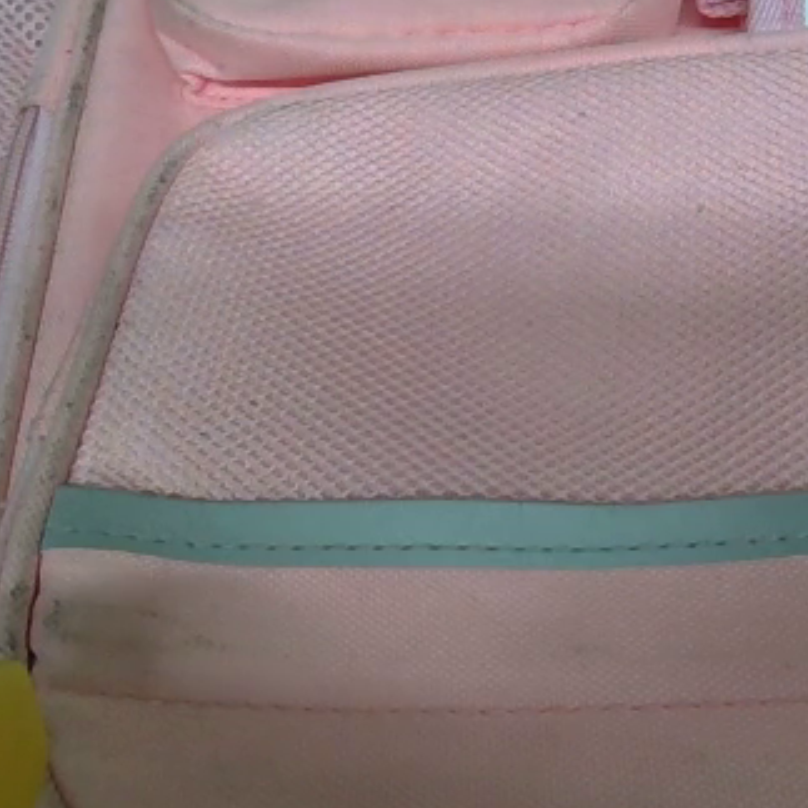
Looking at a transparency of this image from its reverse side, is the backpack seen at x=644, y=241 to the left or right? Left.
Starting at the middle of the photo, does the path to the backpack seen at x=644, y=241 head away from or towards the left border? Away from.
